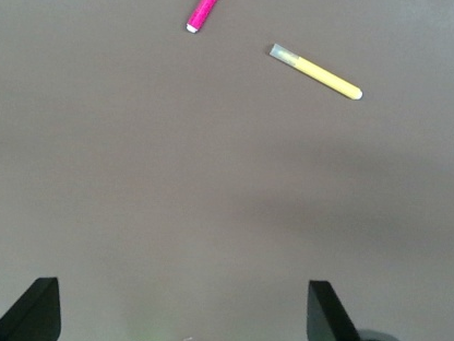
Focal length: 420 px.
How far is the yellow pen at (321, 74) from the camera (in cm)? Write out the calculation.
Real size ≈ 13.4 cm
Edge pixels: (271, 48), (361, 96)
Size in the image = √((361 - 271)² + (96 - 48)²) = 102 px
Depth = focal length · real size / size in the image = 420 · 13.4 / 102 = 55.2 cm
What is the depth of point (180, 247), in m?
0.618
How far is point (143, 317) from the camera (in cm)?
65.1
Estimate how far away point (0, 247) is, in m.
0.618
